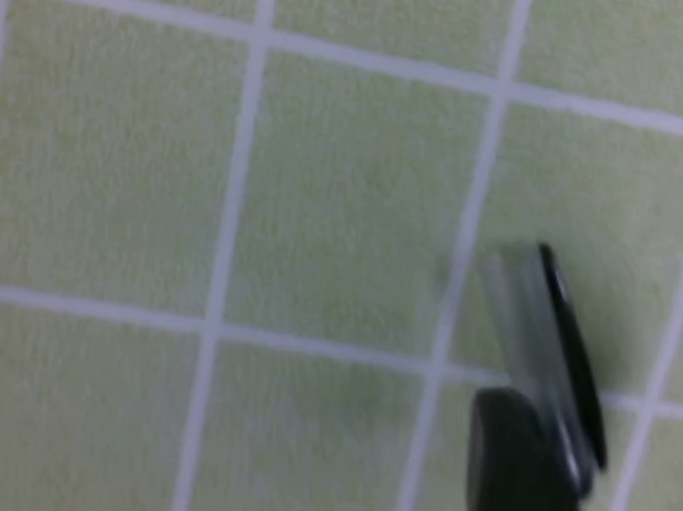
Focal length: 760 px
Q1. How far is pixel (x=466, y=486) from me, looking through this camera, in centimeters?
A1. 14.0

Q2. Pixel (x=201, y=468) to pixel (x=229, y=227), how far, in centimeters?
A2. 4.3

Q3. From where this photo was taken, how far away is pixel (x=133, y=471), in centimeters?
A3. 13.4

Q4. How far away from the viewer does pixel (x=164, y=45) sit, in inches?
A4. 4.7

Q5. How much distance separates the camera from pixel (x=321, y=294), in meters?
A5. 0.130

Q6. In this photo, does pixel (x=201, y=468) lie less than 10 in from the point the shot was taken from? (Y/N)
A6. Y

